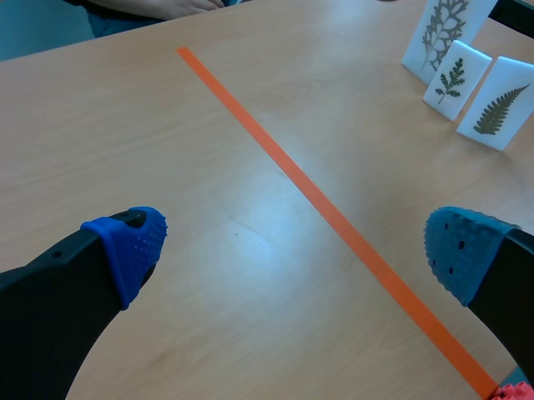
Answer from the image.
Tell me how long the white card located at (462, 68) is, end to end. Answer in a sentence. From one end to the other, the white card located at (462, 68) is roughly 8.9 cm.
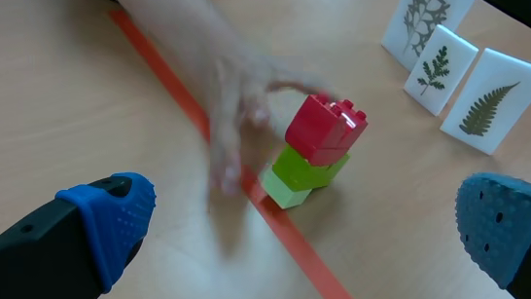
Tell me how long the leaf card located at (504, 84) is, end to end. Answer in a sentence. From one end to the other, the leaf card located at (504, 84) is roughly 10.6 cm.
